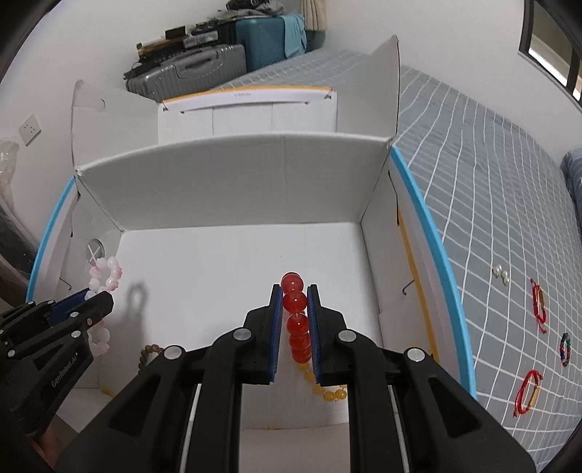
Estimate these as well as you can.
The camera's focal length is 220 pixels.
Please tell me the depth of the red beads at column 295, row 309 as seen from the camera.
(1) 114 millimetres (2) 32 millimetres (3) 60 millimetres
1
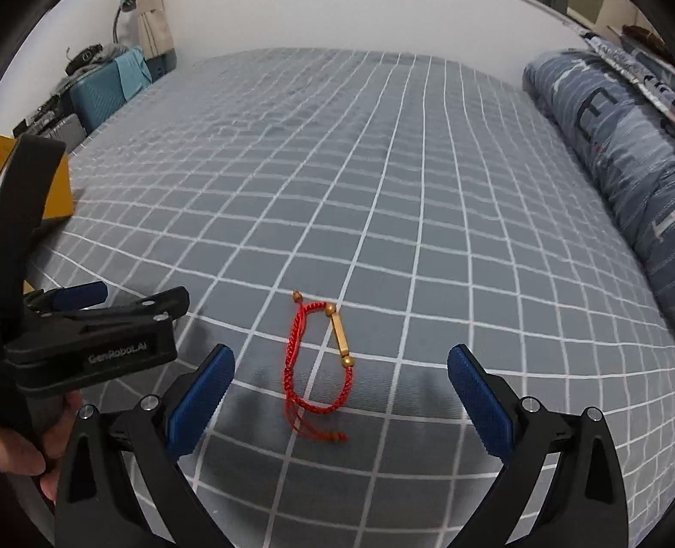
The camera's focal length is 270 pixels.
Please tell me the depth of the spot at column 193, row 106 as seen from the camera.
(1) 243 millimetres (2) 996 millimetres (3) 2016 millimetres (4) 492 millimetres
4
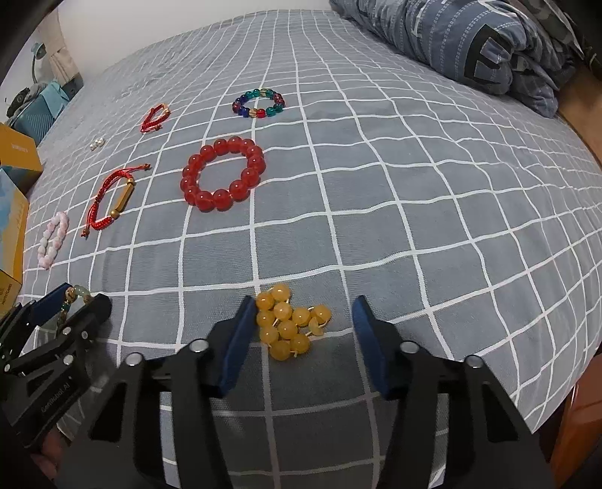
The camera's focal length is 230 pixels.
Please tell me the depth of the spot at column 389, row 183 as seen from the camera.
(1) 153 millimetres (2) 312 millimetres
1
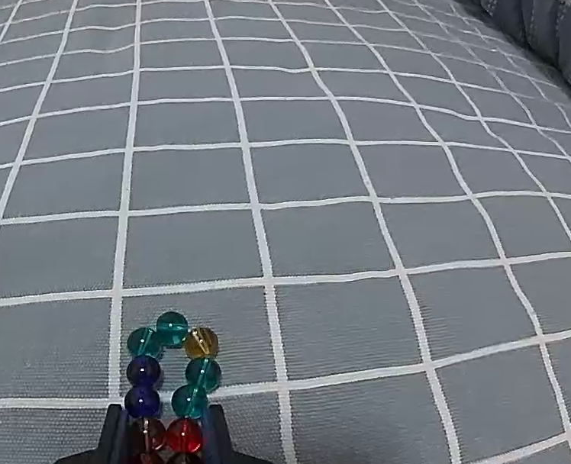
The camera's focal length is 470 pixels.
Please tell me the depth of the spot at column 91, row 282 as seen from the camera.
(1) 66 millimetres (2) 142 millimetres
2
